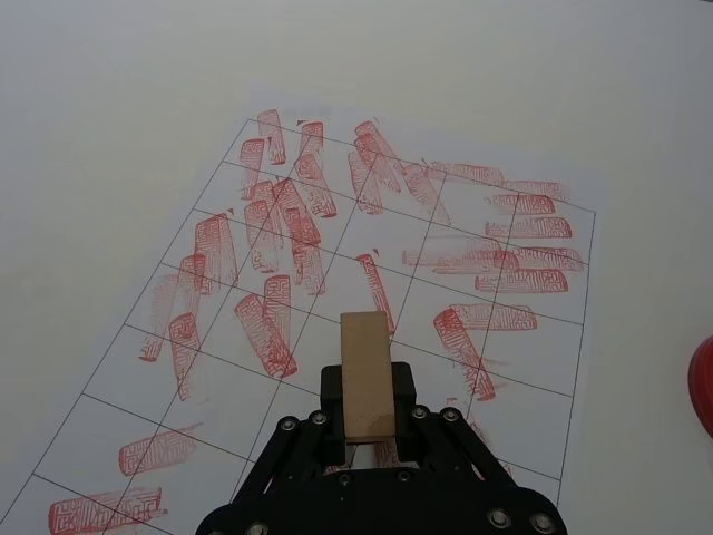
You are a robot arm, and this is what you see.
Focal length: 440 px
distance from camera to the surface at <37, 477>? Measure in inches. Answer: about 6.7 in
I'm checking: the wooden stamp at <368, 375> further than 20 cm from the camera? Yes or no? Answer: no
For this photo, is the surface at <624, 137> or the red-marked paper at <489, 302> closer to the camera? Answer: the red-marked paper at <489, 302>
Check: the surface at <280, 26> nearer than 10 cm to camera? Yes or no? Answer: no
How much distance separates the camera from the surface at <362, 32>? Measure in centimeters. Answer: about 27.0 cm
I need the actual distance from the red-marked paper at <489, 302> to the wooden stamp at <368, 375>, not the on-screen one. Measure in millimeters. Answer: about 73 mm
